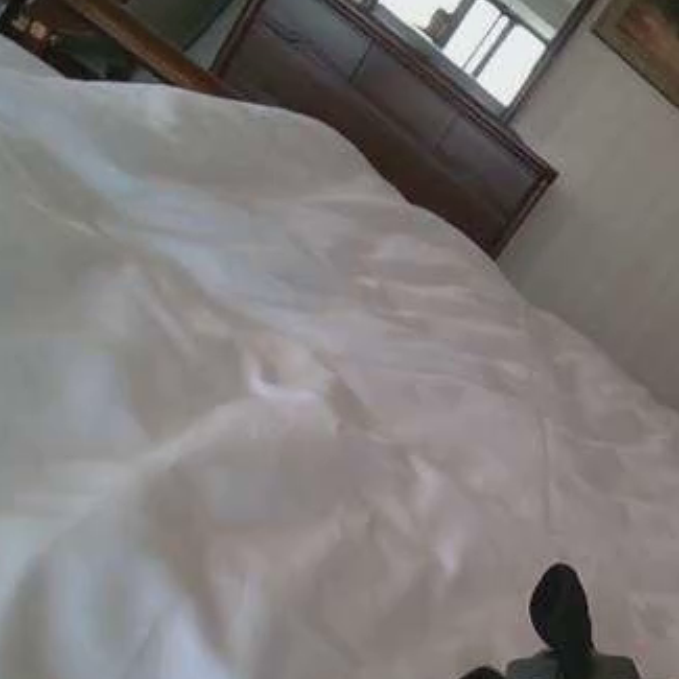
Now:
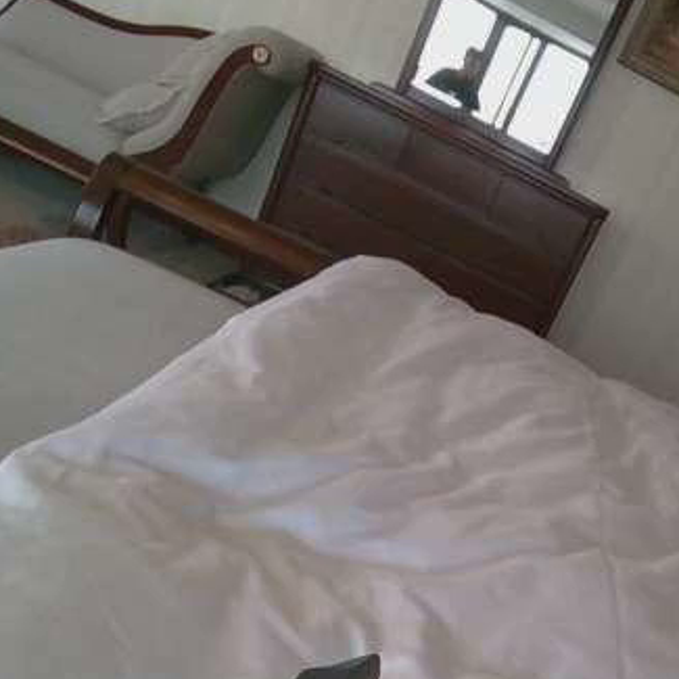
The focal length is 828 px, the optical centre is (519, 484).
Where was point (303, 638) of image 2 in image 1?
[186, 336]
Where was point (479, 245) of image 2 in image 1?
[421, 181]
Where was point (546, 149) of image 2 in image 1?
[505, 100]
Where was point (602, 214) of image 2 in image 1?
[551, 175]
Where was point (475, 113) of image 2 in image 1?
[439, 51]
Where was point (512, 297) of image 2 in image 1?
hidden
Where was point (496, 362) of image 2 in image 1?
[434, 242]
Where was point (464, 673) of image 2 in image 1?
[375, 435]
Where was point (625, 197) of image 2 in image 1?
[576, 165]
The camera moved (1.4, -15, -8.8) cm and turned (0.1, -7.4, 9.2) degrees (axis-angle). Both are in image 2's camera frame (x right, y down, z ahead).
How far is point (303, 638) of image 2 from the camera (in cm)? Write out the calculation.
Match in image 1: (186, 336)
Lens distortion: small
Without the rotation = (186, 336) rotated by (-0.1, 7.4, -9.2) degrees = (286, 388)
Parallax in y = 388 - 638 = -250 px
Pixels from centre = 388 - 484 = -96 px
Depth = (focal length · move down - pixels from centre · move ahead) / parallax = (828 · (-15) - (-96) · (-8.8)) / (-250) = (-12420 - 844.8) / (-250) = -13264.8 / (-250) = 53.1 cm
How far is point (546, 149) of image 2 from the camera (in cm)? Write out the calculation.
Match in image 1: (505, 100)
Lens distortion: small
Without the rotation = (505, 100) rotated by (-0.1, 7.4, -9.2) degrees = (550, 100)
Parallax in y = 100 - 149 = -49 px
Pixels from centre = 100 - 484 = -384 px
Depth = (focal length · move down - pixels from centre · move ahead) / parallax = (828 · (-15) - (-384) · (-8.8)) / (-49) = (-12420 - 3379.2) / (-49) = -15799.2 / (-49) = 322.4 cm
